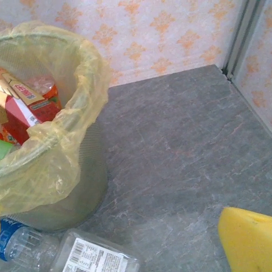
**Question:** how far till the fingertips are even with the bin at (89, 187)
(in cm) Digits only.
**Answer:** 22.3

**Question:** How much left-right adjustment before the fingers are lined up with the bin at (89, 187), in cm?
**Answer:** left 3.2

